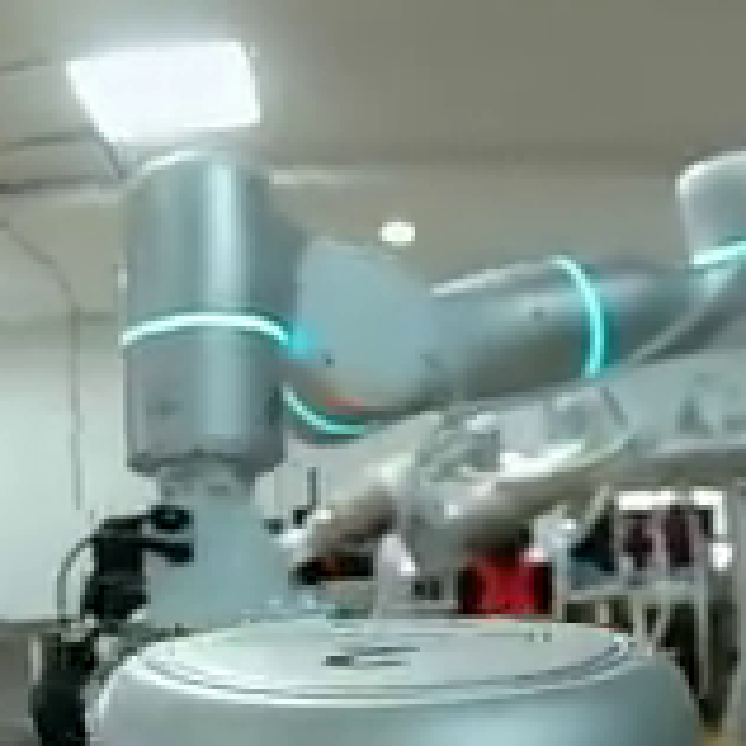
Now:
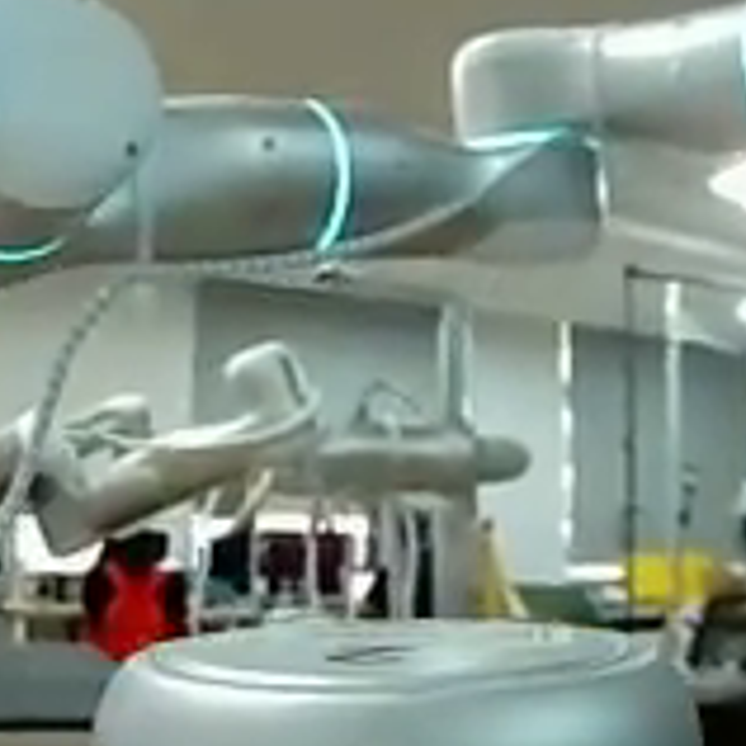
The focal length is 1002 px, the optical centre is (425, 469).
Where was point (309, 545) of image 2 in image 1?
[667, 522]
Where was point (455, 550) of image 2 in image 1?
out of view
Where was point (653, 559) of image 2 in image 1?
out of view
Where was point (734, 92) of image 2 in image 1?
out of view
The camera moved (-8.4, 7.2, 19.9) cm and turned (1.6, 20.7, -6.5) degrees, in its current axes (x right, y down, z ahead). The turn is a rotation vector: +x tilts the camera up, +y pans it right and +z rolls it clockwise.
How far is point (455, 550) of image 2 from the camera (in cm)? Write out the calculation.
In image 1: out of view, so can't triangulate
Depth ≈ 222.4 cm
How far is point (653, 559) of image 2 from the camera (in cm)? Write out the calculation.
In image 1: out of view, so can't triangulate
Depth ≈ 478.1 cm
